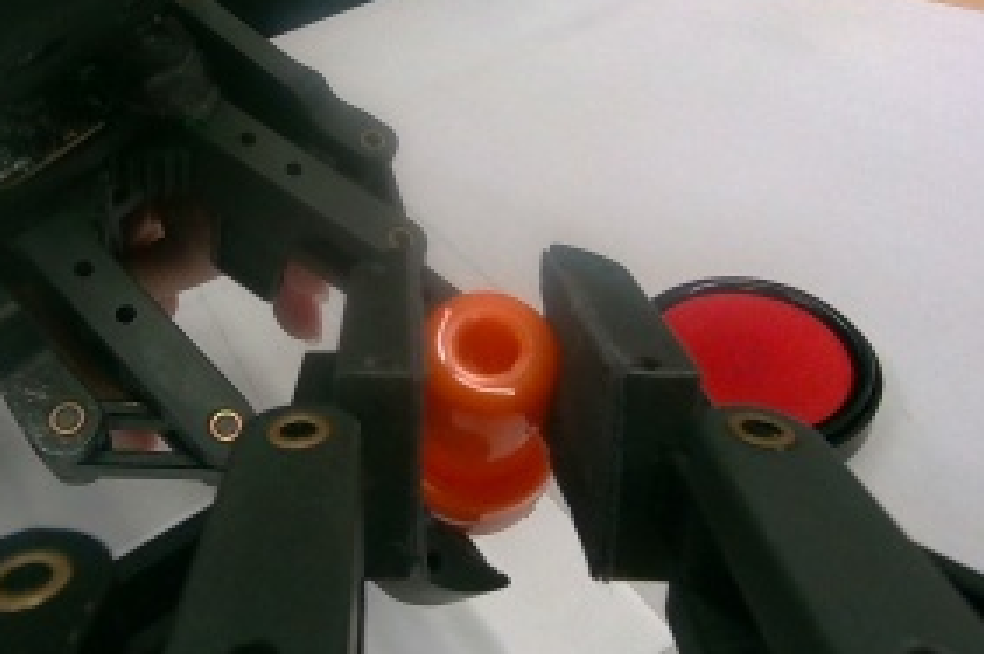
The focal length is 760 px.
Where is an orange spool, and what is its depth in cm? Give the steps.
Location: (492, 344)
Edge pixels: (486, 530), (495, 296)
Apparent size = √((495 − 486)² + (530 − 296)²) = 234 px
Physical size ≈ 3.0 cm
Depth = focal length × physical size / apparent size = 760 × 3.0 / 234 = 9.7 cm
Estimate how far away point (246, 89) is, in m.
0.141
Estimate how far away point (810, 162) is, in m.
0.297
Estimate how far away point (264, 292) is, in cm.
15.6
